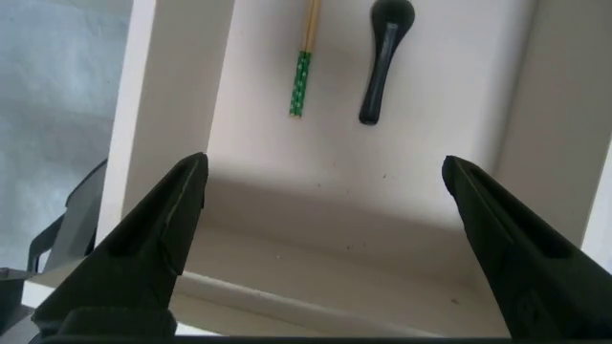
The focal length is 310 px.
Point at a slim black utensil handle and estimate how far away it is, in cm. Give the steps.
Position in the image: (373, 100)
Opposite edges: (367, 123), (391, 24)
Apparent span = √((391 − 367)² + (123 − 24)²) = 102 px
True span ≈ 11.3 cm
Depth = focal length × true span ÷ apparent span = 310 × 11.3 ÷ 102 = 34.3 cm
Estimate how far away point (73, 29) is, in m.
0.809
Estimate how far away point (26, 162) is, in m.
0.854
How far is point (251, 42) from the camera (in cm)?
37.1
